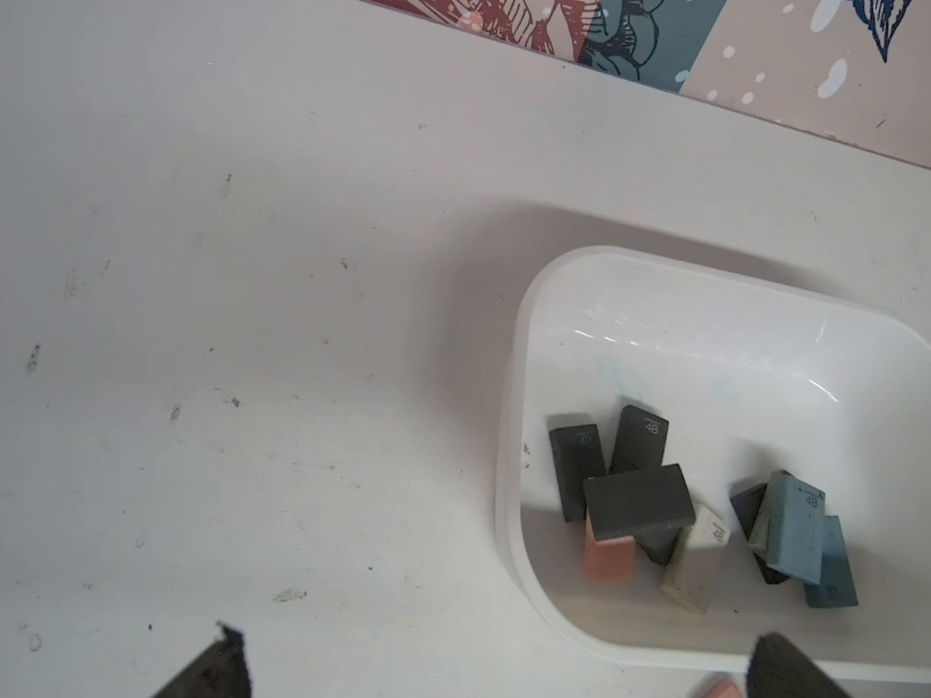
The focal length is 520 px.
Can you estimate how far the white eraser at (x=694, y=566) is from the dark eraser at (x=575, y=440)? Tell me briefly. Estimated: 8.1 centimeters.
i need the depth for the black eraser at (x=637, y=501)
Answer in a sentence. The camera is 23.2 centimeters from the black eraser at (x=637, y=501).
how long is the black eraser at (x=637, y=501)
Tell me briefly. Best guess, 4.5 centimeters.
